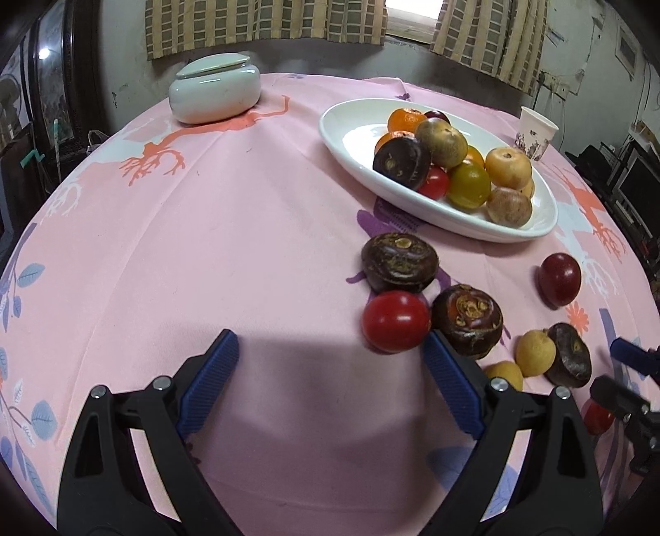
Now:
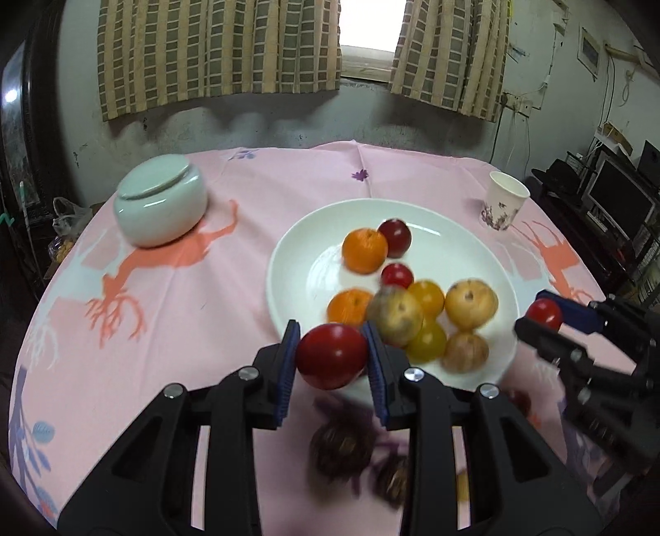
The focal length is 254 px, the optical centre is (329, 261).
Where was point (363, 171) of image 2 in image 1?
[406, 94]
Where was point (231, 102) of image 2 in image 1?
[278, 48]
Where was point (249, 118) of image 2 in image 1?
[295, 65]
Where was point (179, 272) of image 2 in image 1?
[227, 134]
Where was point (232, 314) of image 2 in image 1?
[279, 153]
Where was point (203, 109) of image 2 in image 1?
[249, 53]
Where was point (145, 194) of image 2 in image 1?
[202, 73]
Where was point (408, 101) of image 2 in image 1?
[449, 63]
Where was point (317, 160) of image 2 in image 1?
[363, 85]
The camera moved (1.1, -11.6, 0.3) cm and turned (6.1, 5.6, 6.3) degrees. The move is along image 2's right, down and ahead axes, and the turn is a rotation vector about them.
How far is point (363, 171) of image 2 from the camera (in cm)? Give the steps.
Match in image 1: (406, 94)
Lens distortion: too large to triangulate
Depth by eye: about 40.5 cm
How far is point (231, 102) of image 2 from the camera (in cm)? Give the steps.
Match in image 1: (278, 48)
Lens distortion: too large to triangulate
Depth by eye: about 72.6 cm
